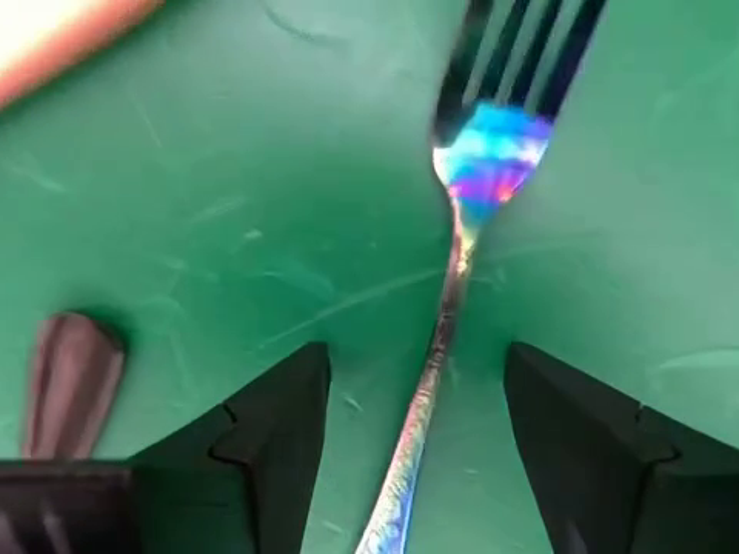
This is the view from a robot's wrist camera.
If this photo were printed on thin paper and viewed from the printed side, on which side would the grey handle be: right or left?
left
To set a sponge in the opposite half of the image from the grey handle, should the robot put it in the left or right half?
right
